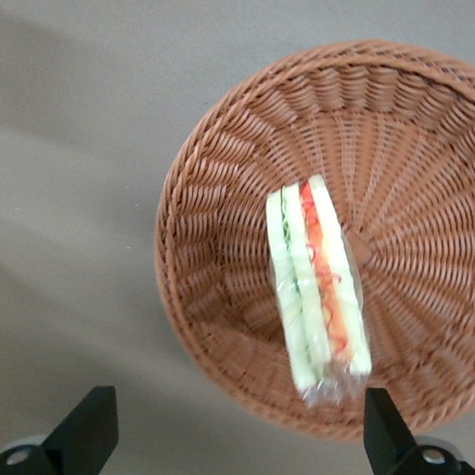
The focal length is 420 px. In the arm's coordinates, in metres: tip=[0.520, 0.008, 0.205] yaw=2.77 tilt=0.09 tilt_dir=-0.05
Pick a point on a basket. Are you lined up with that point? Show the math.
Basket: at (467, 178)
Spot straight below the gripper: (279, 274)
Offset right in the image ≈ 0.148 m
Offset up in the image ≈ 0.080 m
Image right, in the arm's axes = (cos(yaw), sin(yaw)) = (cos(2.77), sin(2.77)) = (-0.932, 0.363)
Image up, in the arm's axes = (-sin(yaw), cos(yaw)) = (-0.363, -0.932)
Move = offset right × image right + offset up × image up = 0.148 × (-0.932, 0.363) + 0.080 × (-0.363, -0.932) = (-0.167, -0.021) m
New position = tip + move = (0.520, 0.008) + (-0.167, -0.021) = (0.353, -0.013) m
Distance to move = √((-0.167)² + (-0.021)²) = 0.168 m
Lined up (within 0.02 m)? 0.168 ≥ 0.02, so no
